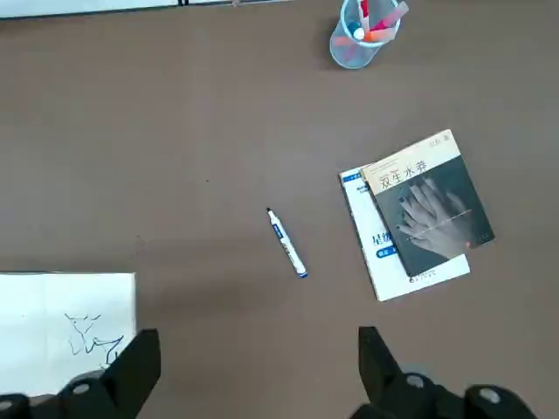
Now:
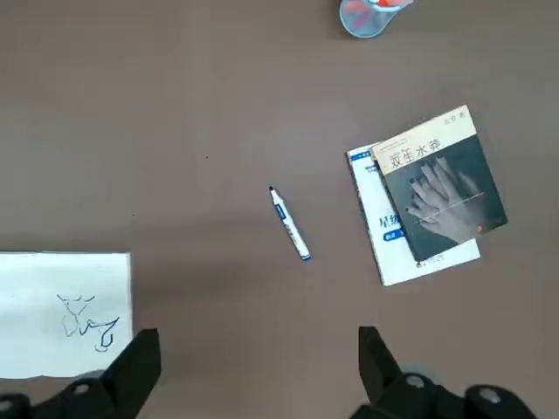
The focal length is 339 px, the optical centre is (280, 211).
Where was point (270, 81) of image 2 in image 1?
[266, 110]
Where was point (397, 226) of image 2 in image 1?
[389, 243]
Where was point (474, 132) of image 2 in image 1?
[458, 153]
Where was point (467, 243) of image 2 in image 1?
[457, 259]
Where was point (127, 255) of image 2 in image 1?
[132, 275]
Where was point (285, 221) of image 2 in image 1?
[282, 240]
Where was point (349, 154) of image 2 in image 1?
[342, 175]
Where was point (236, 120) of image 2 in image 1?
[235, 146]
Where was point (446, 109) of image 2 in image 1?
[431, 133]
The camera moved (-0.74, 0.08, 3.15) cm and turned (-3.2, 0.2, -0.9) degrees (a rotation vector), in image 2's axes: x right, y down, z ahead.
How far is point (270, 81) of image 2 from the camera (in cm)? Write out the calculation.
Same point in image 1: (266, 110)
Lens distortion: small
Without the rotation = (266, 110) rotated by (3.2, -0.2, 0.9) degrees = (266, 89)
Disparity in y = 89 − 81 = 8 px, too small to triangulate
Depth ≈ 55.1 cm
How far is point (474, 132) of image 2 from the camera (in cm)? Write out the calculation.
Same point in image 1: (458, 153)
Lens distortion: small
Without the rotation = (458, 153) rotated by (3.2, -0.2, 0.9) degrees = (459, 136)
Disparity in x = 459 − 474 = -15 px
Pixels from centre = 459 − 280 = 179 px
Depth = (focal length × move right − pixels from centre × move ahead) ÷ disparity = (339 × (-0.74) − 179 × 3.15) ÷ (-15) = (-250.86 − 563.85) ÷ (-15) = -814.71 ÷ (-15) = 54.3 cm
